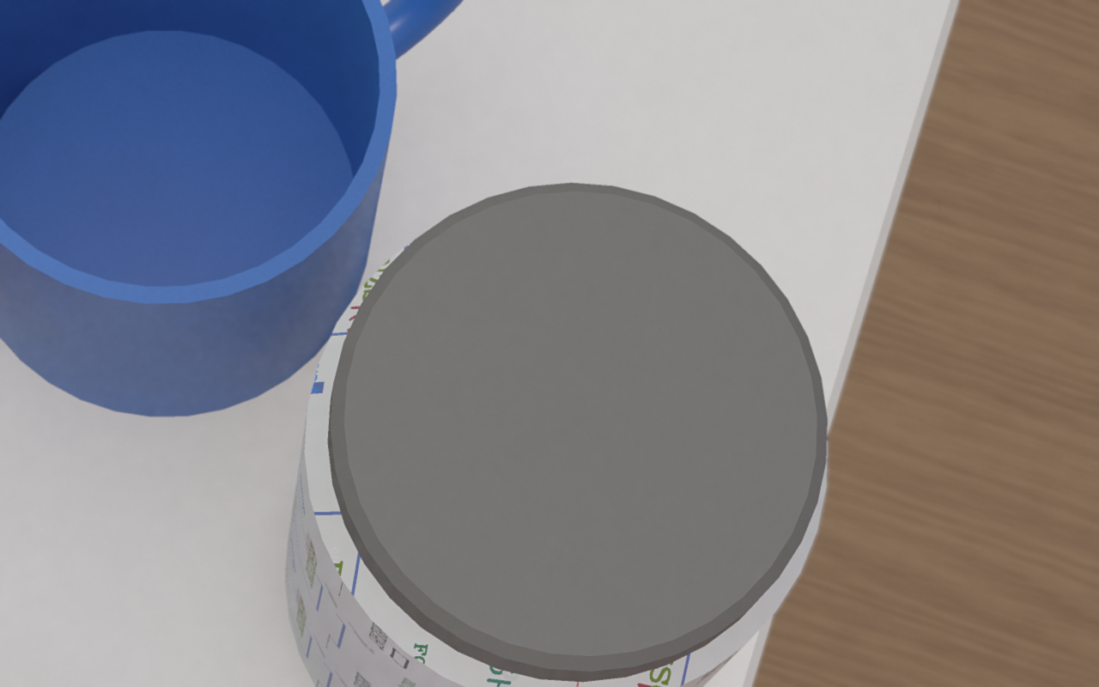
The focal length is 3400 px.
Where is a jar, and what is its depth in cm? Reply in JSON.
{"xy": [555, 453], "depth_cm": 51.7}
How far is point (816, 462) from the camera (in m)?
0.52
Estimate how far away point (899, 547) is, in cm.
143.0
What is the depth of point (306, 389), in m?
0.66
